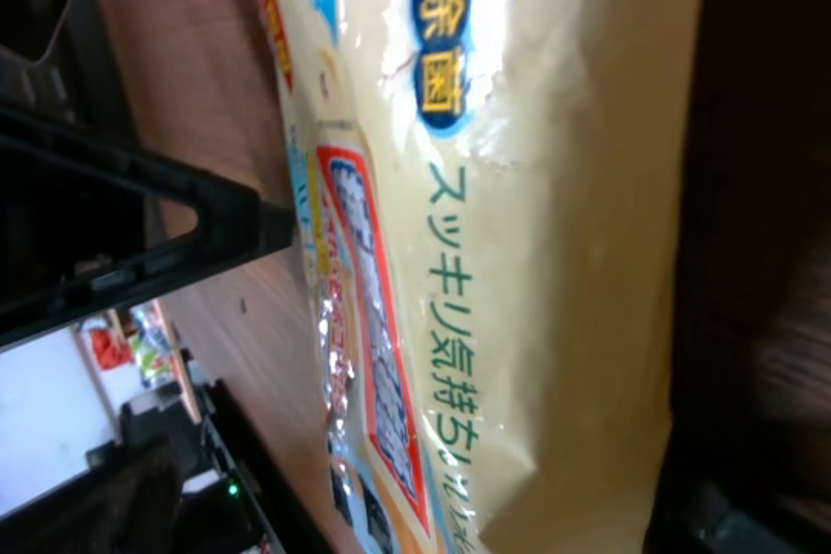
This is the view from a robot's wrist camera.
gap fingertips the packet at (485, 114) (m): 0.07
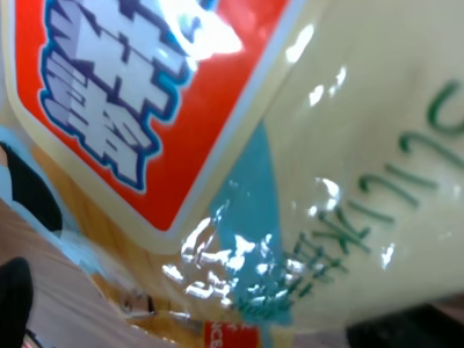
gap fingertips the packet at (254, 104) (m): 0.06
